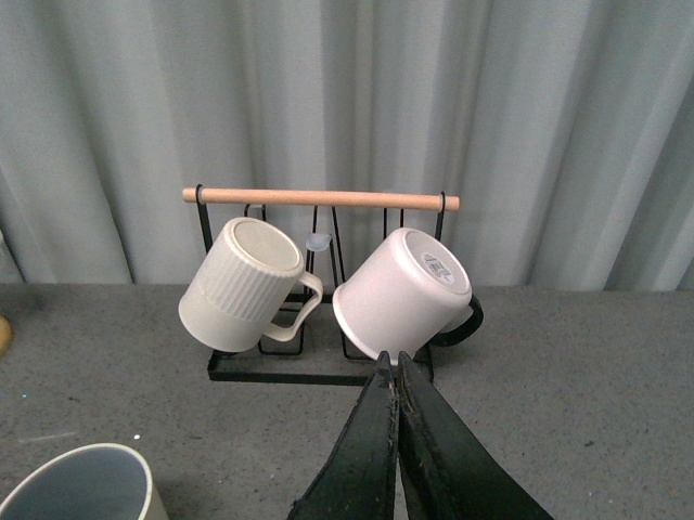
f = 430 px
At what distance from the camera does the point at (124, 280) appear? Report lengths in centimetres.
58.1

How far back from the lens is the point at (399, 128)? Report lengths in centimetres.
49.0

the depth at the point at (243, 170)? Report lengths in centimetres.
50.5

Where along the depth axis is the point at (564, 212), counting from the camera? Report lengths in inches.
22.2

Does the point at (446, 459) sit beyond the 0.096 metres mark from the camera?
No

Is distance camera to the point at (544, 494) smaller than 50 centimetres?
Yes

